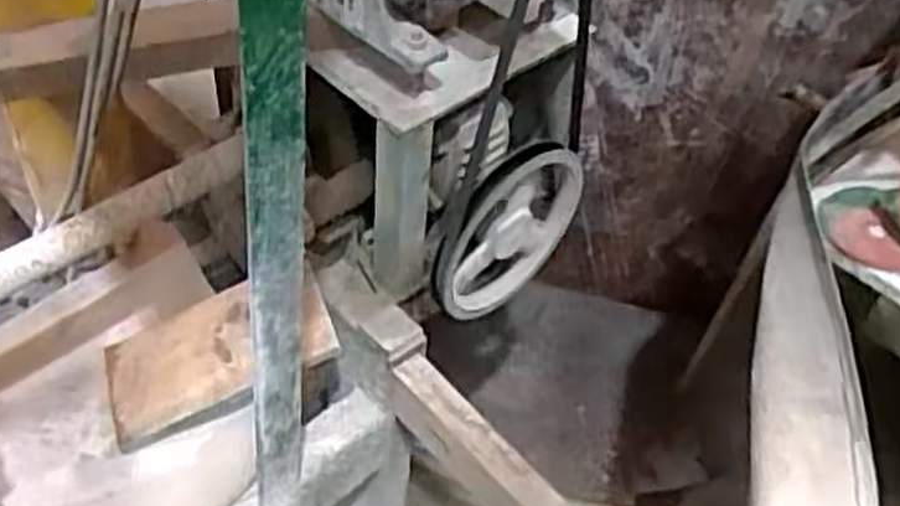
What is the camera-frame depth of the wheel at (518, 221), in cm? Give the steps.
Edges: (566, 146), (451, 318)
Physical size across the view: about 21.6 cm
Size in the image = sqrt((566 - 451)^2 + (318 - 146)^2) = 207 px
Focal length: about 960 px
Distance from the camera = focal length * physical size / size in the image = 960 * 21.6 / 207 = 100.2 cm
